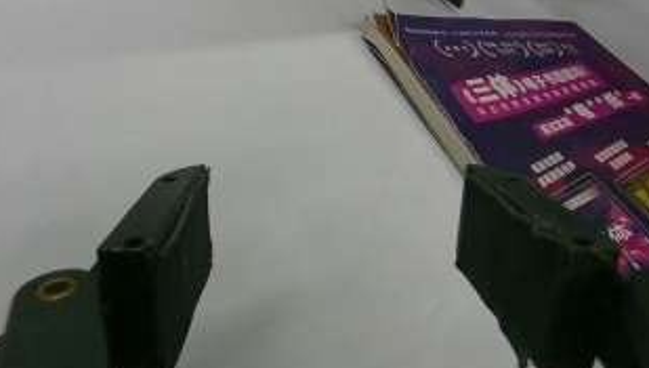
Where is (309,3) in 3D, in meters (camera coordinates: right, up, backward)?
(-0.009, 0.106, -0.264)

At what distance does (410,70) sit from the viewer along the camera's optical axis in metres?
0.221

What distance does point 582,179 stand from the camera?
0.697 ft

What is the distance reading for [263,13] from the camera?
24.2cm

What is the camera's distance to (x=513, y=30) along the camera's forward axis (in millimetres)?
290

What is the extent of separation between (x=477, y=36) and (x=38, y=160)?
0.772 ft

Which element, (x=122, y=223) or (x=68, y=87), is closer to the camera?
(x=122, y=223)

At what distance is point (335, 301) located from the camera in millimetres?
150

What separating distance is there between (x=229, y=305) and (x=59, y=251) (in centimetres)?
5.3

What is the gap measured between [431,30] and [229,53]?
0.379 feet

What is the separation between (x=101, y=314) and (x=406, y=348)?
10.9 cm

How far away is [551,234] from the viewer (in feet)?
0.247

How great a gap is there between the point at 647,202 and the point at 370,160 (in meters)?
0.132

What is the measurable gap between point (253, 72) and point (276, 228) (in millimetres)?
84

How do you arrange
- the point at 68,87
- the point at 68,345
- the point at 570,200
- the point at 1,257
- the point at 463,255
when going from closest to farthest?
the point at 68,345
the point at 463,255
the point at 1,257
the point at 68,87
the point at 570,200

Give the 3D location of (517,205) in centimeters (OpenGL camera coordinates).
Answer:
(3.5, -0.4, -8.5)

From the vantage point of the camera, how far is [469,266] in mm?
100

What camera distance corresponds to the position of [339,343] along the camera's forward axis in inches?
5.58

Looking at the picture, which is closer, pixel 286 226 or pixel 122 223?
pixel 122 223

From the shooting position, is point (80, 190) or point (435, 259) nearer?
point (80, 190)

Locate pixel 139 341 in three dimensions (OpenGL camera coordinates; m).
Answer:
(-0.029, -0.025, -0.070)

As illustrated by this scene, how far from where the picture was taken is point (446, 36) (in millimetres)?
256

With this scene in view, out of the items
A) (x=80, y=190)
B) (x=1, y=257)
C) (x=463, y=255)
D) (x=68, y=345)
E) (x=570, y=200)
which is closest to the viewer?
(x=68, y=345)
